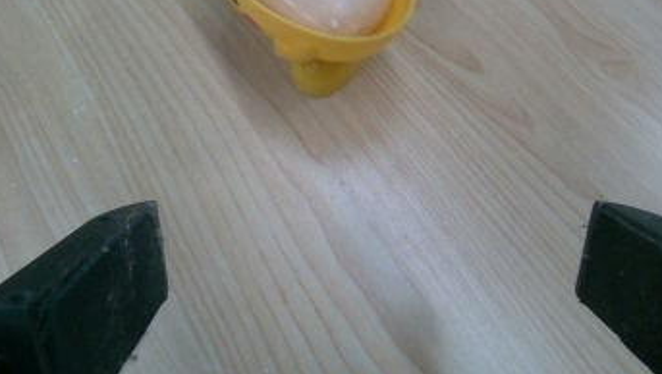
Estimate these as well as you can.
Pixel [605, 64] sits 21 cm from the camera.
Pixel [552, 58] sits 21 cm from the camera.
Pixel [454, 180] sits 19 cm from the camera.
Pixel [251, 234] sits 18 cm from the camera.
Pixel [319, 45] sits 16 cm from the camera.
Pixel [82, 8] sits 23 cm from the camera.
